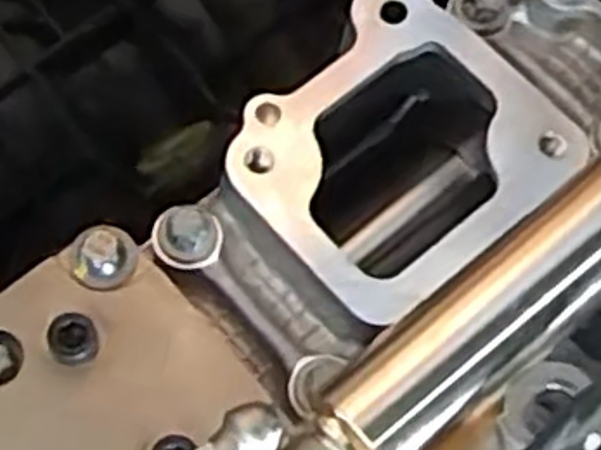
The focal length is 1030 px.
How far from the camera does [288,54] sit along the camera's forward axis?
13.72 inches

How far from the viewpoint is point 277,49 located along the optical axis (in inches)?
13.64

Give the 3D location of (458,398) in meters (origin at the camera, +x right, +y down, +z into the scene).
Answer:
(0.026, 0.029, 0.177)

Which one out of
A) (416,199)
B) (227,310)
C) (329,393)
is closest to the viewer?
(329,393)

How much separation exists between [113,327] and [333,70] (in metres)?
0.076

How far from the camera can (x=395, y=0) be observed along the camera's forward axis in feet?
0.784

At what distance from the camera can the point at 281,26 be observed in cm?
34.8

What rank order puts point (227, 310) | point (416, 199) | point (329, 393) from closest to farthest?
point (329, 393)
point (227, 310)
point (416, 199)

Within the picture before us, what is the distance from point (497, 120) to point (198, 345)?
0.082 m

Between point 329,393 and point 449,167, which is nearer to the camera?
point 329,393

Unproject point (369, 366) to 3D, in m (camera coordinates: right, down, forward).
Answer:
(0.012, 0.024, 0.180)

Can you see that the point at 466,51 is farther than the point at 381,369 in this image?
Yes

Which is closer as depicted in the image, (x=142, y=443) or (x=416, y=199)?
(x=142, y=443)

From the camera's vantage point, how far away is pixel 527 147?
0.227 m

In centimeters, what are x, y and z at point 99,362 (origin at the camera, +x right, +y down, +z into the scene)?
(-4.0, 2.7, 20.0)

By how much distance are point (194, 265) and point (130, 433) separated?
4.2 cm

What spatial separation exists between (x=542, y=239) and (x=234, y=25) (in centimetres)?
18.1

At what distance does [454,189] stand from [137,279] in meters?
0.090

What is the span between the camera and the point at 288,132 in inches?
8.81

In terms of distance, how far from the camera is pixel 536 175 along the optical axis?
22.6 centimetres

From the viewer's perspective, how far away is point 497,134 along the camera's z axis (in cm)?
22.9

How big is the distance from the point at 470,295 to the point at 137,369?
0.213 feet

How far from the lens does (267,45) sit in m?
0.345
